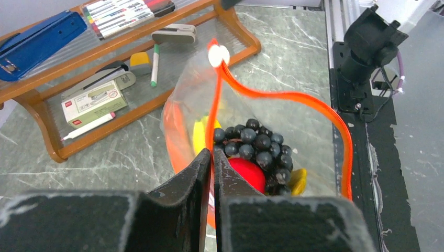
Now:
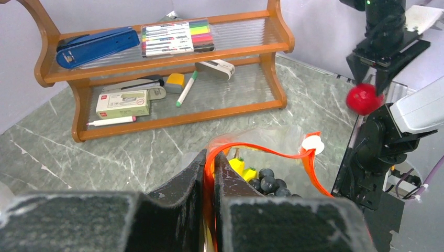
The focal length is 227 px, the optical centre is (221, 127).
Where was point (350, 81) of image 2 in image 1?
[306, 9]
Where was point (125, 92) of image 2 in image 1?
[91, 90]
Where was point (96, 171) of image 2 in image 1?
[96, 183]
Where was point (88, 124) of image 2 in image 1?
[62, 139]
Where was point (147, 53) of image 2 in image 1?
[103, 34]
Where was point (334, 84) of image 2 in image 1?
[294, 15]
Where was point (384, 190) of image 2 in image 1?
[373, 94]
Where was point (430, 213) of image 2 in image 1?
[413, 99]
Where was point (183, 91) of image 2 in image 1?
[152, 68]
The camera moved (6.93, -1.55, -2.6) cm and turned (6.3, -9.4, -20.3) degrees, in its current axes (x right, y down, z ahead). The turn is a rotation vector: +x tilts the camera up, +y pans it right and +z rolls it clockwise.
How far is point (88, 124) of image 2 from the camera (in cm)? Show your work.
Match in image 1: (62, 139)
Lens distortion: small
Without the rotation = (62, 139) rotated by (-6.3, 9.4, 20.3) degrees = (113, 117)
Disparity in x = 113 - 88 = 25 px
Pixels from centre = 113 - 221 = -108 px
Depth = (focal length * move right - pixels from centre * move ahead) / disparity = (227 * 6.93 - (-108) * (-2.6)) / 25 = (1573.11 - 280.8) / 25 = 1292.31 / 25 = 51.7 cm
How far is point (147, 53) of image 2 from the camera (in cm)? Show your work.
Match in image 1: (103, 34)
Lens distortion: small
Without the rotation = (103, 34) rotated by (-6.3, 9.4, 20.3) degrees = (181, 41)
Disparity in x = 181 - 147 = 34 px
Pixels from centre = 181 - 221 = -40 px
Depth = (focal length * move right - pixels from centre * move ahead) / disparity = (227 * 6.93 - (-40) * (-2.6)) / 34 = (1573.11 - 104) / 34 = 1469.11 / 34 = 43.2 cm
